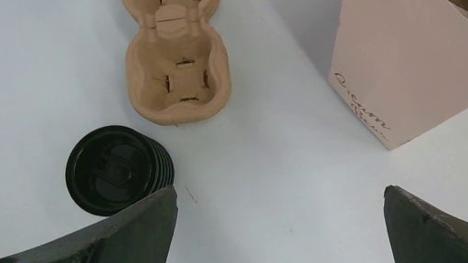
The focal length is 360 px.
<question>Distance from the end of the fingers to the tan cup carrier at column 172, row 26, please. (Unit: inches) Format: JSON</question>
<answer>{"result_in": 11.6}</answer>
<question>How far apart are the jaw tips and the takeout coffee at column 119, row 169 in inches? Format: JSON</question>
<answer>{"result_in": 10.7}</answer>
